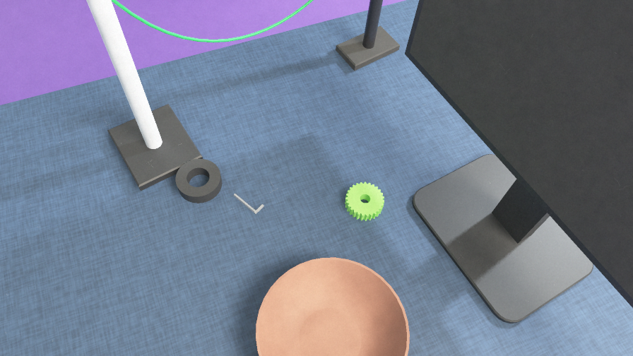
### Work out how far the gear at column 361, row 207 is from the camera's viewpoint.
~71.3 cm

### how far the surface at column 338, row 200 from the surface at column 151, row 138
~28.0 cm

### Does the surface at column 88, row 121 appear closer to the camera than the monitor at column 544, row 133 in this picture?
nope

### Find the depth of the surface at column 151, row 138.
~72.6 cm

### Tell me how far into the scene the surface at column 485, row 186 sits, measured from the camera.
~74.7 cm

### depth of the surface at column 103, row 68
~192.8 cm

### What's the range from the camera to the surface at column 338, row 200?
~73.5 cm

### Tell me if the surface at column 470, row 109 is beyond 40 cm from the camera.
yep

